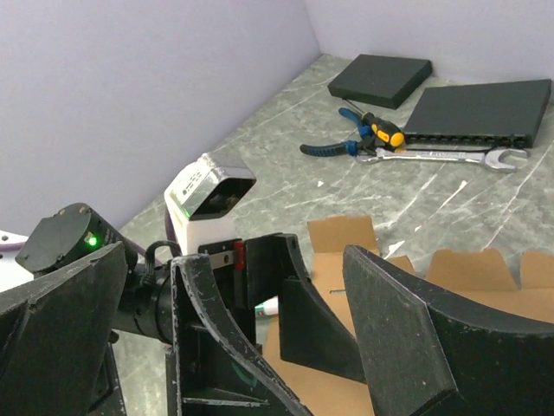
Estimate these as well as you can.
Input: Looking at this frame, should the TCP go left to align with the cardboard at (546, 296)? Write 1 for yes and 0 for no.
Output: 0
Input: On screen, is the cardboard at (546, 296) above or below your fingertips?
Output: below
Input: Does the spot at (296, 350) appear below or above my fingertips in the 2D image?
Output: below
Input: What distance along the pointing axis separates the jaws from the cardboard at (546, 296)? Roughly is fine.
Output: around 8 cm
